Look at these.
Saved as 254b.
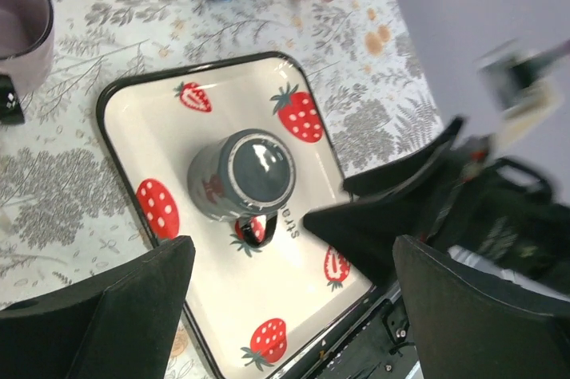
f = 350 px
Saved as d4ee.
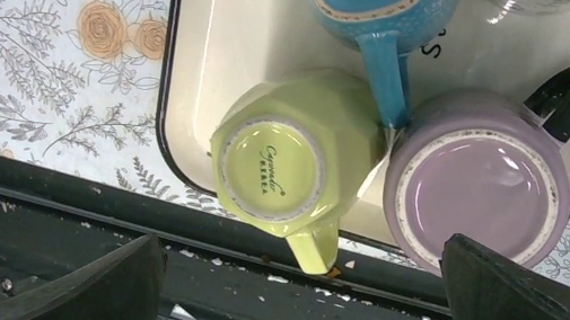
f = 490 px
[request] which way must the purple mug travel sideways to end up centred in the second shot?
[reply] left
